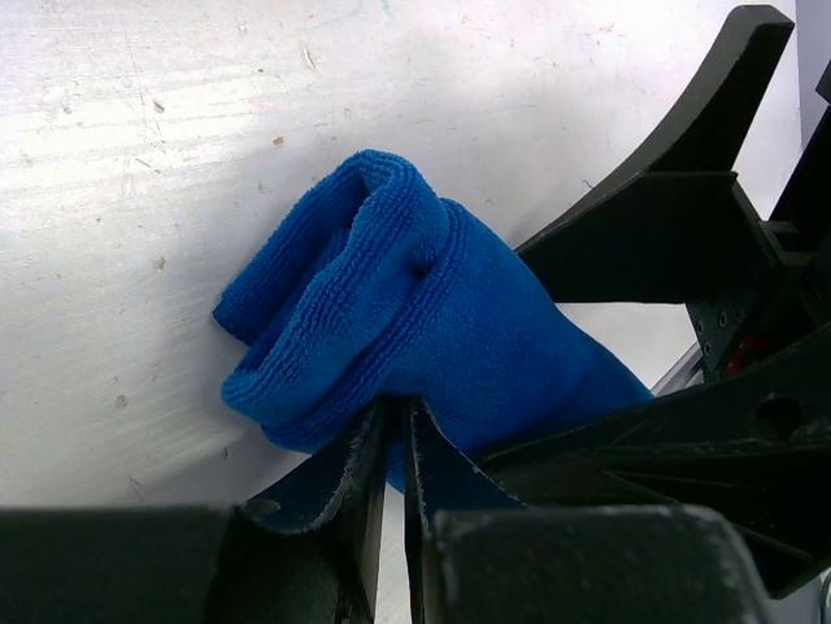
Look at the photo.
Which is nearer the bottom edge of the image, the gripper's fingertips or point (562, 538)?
Point (562, 538).

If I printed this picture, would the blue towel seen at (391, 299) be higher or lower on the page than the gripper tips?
Higher.

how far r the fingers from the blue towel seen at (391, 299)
4.0 centimetres.

